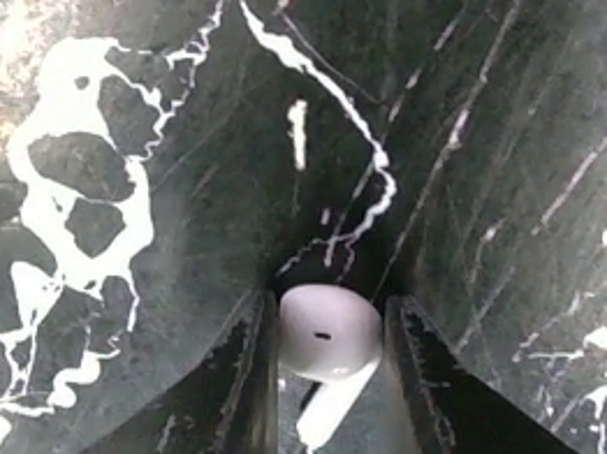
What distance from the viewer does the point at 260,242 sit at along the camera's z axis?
0.150 meters

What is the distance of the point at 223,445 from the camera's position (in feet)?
0.289

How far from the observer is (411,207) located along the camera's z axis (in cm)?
14.5

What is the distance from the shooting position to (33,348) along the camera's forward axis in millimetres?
162

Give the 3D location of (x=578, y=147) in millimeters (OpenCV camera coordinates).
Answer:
(43, -12, 139)

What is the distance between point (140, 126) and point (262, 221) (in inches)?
0.97

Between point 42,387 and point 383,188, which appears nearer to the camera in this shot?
point 383,188

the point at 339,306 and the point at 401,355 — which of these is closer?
the point at 401,355

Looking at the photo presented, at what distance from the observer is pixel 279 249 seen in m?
0.150

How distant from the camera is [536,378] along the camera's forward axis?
0.510ft

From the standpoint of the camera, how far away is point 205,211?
0.149 m

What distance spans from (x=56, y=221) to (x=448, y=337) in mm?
68

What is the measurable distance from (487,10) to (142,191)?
2.42 inches

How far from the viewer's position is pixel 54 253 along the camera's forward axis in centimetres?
15.4

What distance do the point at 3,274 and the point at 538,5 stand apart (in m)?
0.098

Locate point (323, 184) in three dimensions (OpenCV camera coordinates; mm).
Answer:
(3, -7, 145)

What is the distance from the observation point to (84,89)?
142 millimetres

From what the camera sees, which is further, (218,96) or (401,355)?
(218,96)

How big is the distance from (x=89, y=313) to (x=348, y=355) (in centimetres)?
4.6

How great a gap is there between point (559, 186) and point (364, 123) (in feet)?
0.106

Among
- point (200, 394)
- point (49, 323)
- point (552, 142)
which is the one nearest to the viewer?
point (200, 394)

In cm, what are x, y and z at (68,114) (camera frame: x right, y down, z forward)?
(-3.7, -1.8, 14.4)

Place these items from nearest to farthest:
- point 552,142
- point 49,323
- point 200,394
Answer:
point 200,394
point 552,142
point 49,323
